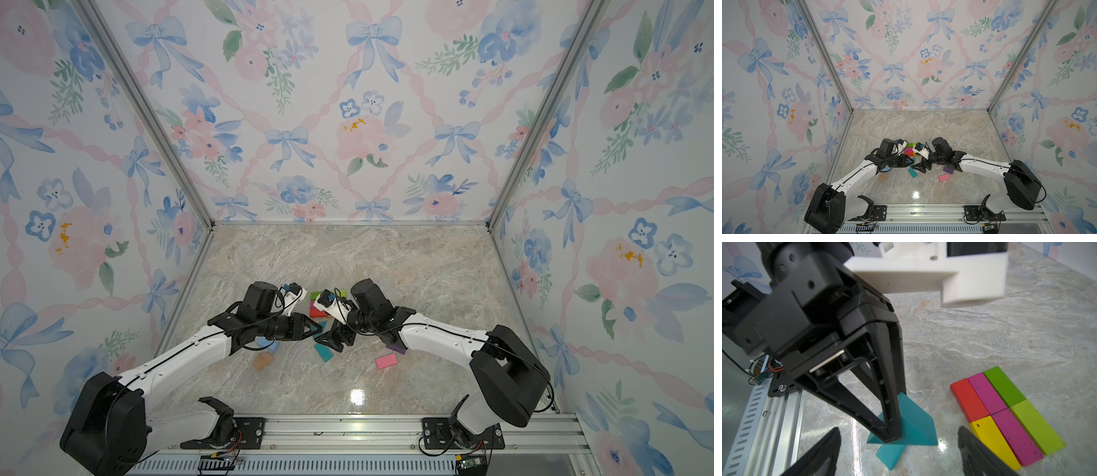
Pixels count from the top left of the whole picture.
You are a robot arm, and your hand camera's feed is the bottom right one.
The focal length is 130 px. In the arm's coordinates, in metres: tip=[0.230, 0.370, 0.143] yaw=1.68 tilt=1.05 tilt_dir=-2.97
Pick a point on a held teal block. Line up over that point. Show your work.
Held teal block: pixel (916, 423)
Going straight down, the gripper lands at: (902, 433)
Error right in the image ~ 0.011 m
Error up in the image ~ 0.007 m
Image right, in the arm's axes = (cos(yaw), sin(yaw)) = (cos(1.68), sin(1.68)) = (-0.109, 0.994)
Image up, in the arm's axes = (-sin(yaw), cos(yaw)) = (-0.994, -0.109)
Move = error right * image right + error up * image up = 0.011 * (-0.109, 0.994) + 0.007 * (-0.994, -0.109) = (-0.008, 0.010) m
Goal = tip + move = (0.230, 0.370) + (-0.008, 0.010) = (0.222, 0.380) m
Distance to move = sqrt((-0.008)**2 + 0.010**2) = 0.013 m
Already lined up (within 0.02 m)? 0.013 < 0.02, so yes
